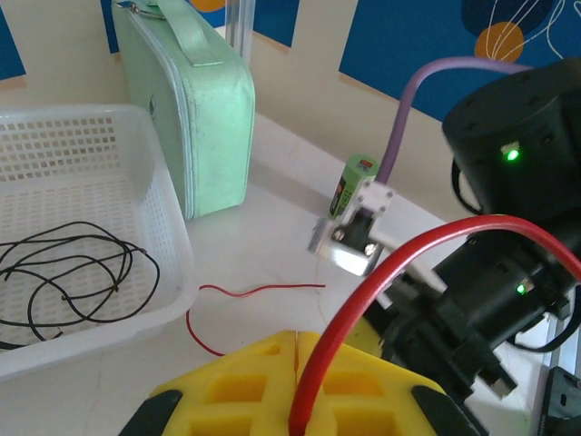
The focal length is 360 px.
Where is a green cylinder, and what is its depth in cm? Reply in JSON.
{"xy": [361, 167], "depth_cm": 50.1}
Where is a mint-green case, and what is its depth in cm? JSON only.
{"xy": [186, 76], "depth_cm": 36.1}
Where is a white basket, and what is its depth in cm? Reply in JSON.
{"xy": [77, 163], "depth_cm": 51.3}
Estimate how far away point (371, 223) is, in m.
0.201
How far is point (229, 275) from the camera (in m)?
0.466
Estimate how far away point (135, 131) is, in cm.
50.0
